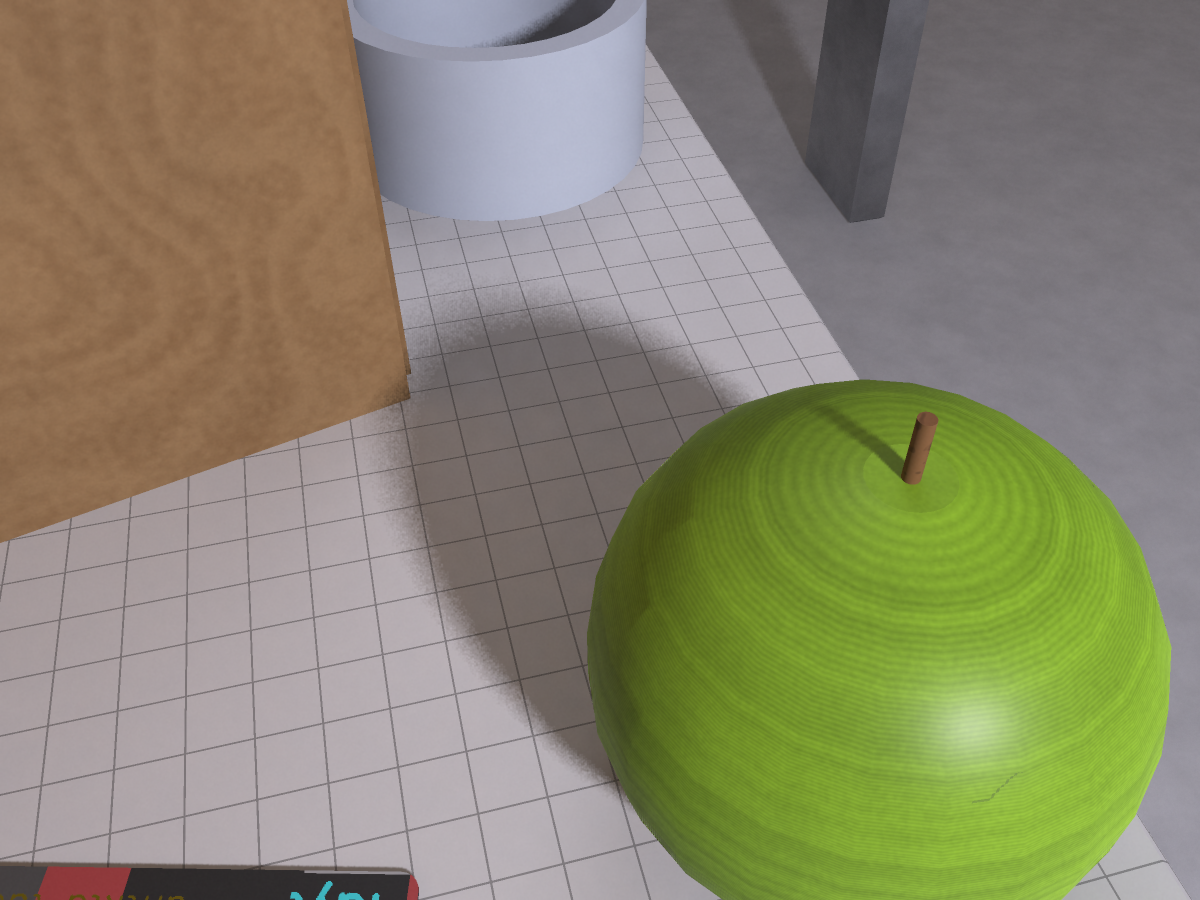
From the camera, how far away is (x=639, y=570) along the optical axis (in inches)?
5.77

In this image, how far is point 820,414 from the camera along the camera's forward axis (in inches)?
5.86

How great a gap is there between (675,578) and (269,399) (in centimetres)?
13.3

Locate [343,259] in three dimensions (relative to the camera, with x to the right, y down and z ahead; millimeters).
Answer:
(-53, -40, 227)

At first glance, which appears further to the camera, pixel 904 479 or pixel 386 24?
pixel 386 24

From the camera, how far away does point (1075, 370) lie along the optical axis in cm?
132.7

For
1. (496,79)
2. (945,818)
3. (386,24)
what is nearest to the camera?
(945,818)

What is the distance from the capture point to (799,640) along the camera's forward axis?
0.128 metres

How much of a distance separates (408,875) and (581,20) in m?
0.267

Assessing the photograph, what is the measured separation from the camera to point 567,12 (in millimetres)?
348

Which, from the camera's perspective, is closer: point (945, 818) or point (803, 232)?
point (945, 818)

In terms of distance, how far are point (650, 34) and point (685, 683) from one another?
200.7 centimetres

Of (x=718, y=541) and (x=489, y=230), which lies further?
(x=489, y=230)

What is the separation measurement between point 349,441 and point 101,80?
0.095m

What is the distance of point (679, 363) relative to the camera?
26.9 centimetres

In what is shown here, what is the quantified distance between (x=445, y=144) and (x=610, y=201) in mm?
52

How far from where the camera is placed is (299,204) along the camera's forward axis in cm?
21.4

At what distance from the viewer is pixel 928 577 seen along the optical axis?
0.422 ft

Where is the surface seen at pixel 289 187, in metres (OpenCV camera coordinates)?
(-0.060, -0.051, 0.211)

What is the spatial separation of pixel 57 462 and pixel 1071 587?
0.193m

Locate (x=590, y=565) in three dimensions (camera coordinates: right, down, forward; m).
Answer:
(-0.002, 0.024, 0.225)

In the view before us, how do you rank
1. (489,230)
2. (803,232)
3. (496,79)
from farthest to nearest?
(803,232), (489,230), (496,79)

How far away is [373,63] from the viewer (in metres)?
0.290
